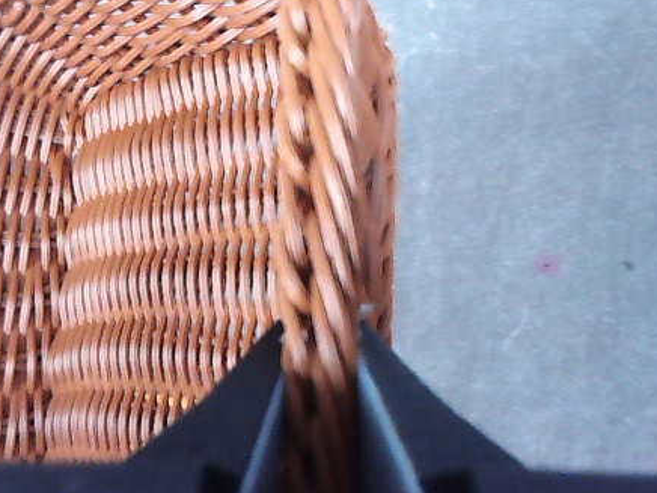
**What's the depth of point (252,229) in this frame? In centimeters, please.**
about 20.6 centimeters

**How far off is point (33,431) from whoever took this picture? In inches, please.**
about 9.4 inches

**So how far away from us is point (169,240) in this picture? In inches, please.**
about 8.8 inches

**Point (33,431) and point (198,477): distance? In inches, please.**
about 7.8 inches

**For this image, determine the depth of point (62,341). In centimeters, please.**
about 24.6 centimeters

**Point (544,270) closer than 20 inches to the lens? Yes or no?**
yes

